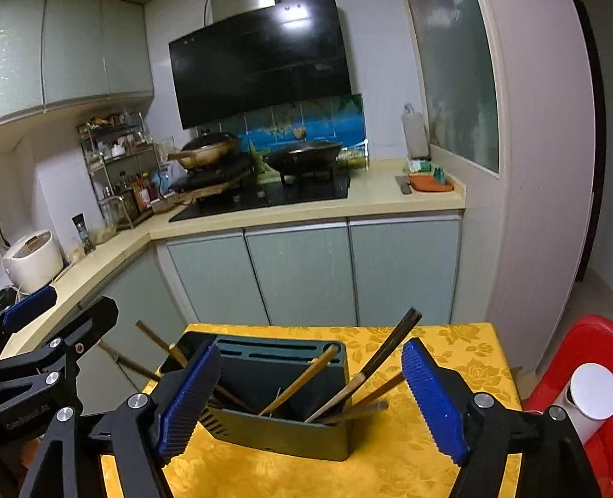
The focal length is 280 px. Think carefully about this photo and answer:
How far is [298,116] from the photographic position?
4.224 ft

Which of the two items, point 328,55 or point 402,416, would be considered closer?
point 402,416

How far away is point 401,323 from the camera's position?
230 millimetres

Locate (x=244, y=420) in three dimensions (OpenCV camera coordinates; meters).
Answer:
(-0.072, 0.195, 0.275)

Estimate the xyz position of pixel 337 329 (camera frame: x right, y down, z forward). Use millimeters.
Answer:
(59, 154, 528)

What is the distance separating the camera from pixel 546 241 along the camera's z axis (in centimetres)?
53.4

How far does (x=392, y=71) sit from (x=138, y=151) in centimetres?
134.3

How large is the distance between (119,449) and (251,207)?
1004 mm

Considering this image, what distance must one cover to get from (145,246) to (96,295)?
12.91 inches

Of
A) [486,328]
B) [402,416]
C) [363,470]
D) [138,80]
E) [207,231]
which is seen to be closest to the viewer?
[363,470]

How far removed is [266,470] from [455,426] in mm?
345

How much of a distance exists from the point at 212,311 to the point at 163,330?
0.244 m

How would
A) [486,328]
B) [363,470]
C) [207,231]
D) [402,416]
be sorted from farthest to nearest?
1. [207,231]
2. [486,328]
3. [402,416]
4. [363,470]

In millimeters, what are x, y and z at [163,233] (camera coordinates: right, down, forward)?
(-574, -71, 1035)

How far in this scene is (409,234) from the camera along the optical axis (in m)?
0.884

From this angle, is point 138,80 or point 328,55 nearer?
point 328,55

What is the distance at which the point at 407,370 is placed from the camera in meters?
0.106

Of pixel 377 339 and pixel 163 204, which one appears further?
pixel 163 204

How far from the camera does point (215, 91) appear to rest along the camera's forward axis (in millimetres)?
1155

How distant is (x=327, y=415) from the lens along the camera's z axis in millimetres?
263

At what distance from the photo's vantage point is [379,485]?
0.810ft

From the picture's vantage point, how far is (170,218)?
1.182 m

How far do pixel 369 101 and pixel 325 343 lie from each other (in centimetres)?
125.3
